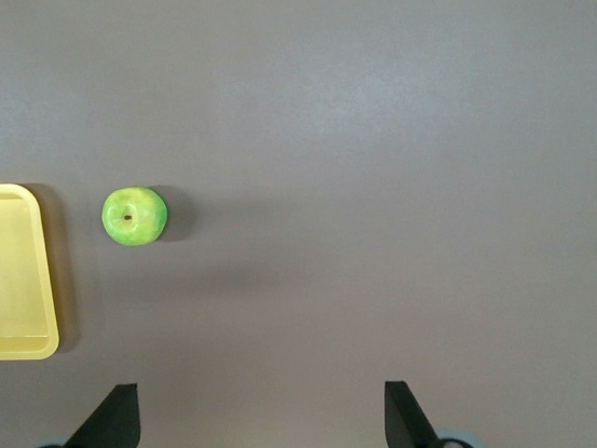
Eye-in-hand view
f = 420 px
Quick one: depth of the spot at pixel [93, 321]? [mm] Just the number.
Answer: 630
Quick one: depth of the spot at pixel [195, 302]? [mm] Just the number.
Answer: 625
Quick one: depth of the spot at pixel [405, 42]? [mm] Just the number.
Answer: 559
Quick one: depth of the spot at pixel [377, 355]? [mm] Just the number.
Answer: 642
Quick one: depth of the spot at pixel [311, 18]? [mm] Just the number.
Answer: 553
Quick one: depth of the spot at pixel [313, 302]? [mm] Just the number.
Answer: 626
